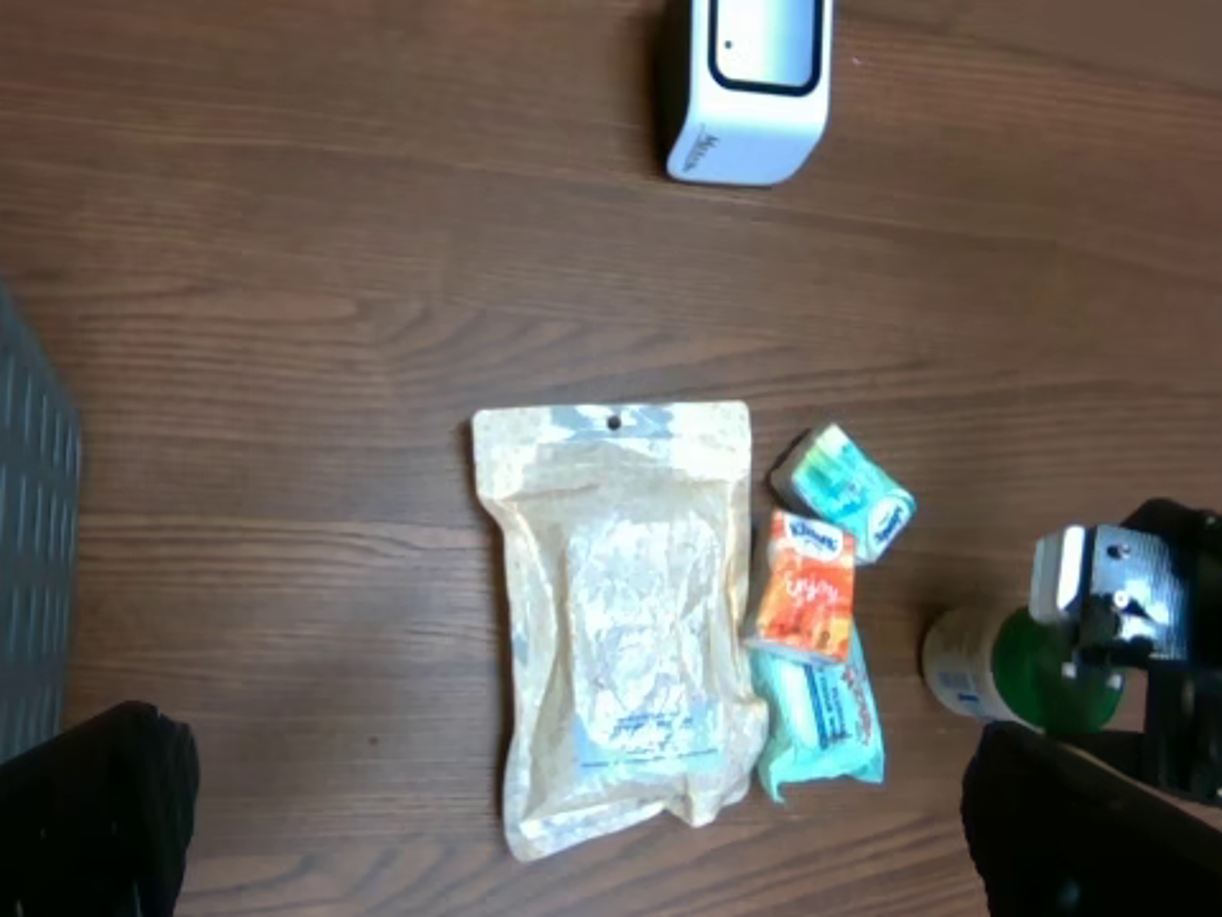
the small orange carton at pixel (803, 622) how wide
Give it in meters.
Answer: 0.047 meters.
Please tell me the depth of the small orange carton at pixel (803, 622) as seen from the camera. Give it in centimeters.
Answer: 43.6 centimeters.
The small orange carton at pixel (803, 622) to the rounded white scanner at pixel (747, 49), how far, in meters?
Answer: 0.321 meters.
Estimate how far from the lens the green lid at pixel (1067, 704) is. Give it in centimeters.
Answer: 41.4 centimeters.
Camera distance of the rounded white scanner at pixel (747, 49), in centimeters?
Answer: 46.7 centimeters.
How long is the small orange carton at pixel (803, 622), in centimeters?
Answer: 7.5 centimeters.
